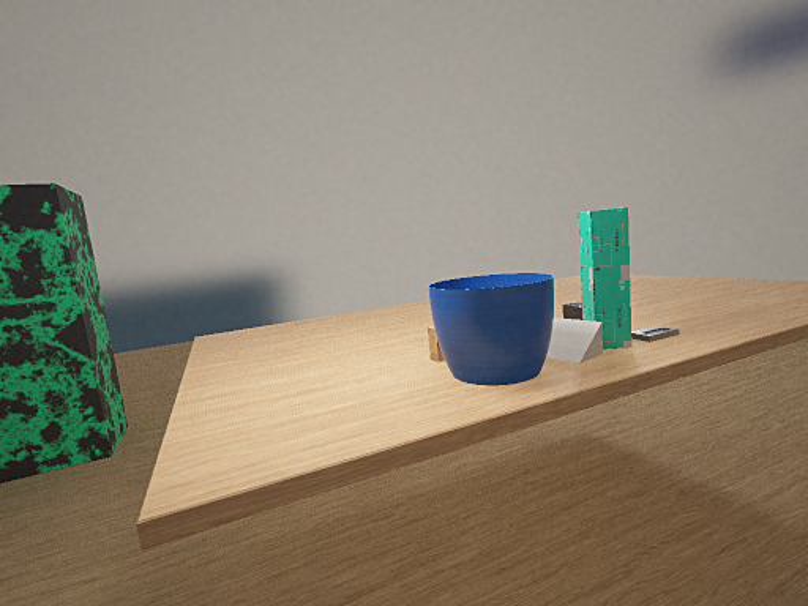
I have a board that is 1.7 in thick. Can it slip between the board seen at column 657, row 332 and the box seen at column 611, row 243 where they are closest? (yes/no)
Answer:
no
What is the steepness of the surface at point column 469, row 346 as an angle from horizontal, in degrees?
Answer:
79
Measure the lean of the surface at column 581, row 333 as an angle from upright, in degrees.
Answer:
52
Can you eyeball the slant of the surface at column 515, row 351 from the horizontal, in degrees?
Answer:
77
